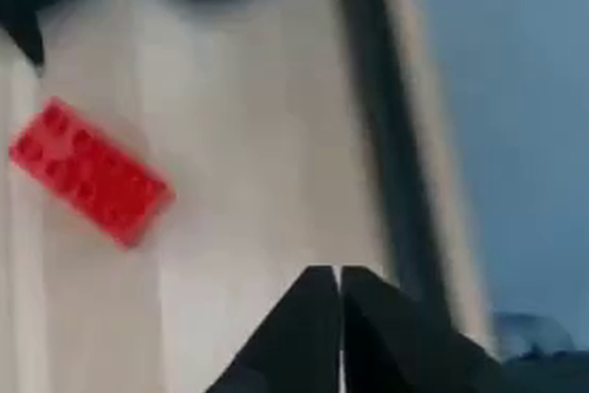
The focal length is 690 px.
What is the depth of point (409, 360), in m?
0.077
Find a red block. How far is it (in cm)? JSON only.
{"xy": [64, 154], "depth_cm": 30.1}
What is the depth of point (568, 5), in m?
1.240
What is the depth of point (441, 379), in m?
0.070
